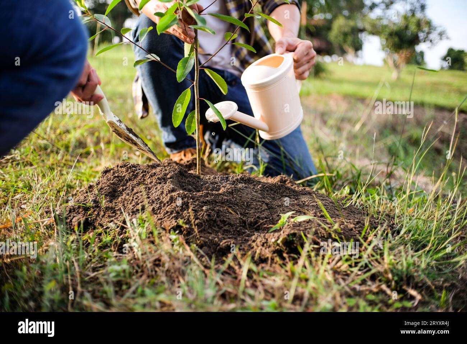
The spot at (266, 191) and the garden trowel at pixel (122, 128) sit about thirty-six centimetres from each other.
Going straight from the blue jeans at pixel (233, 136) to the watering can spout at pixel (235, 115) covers thirty-nine centimetres.
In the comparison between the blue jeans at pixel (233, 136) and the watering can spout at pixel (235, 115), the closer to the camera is the watering can spout.
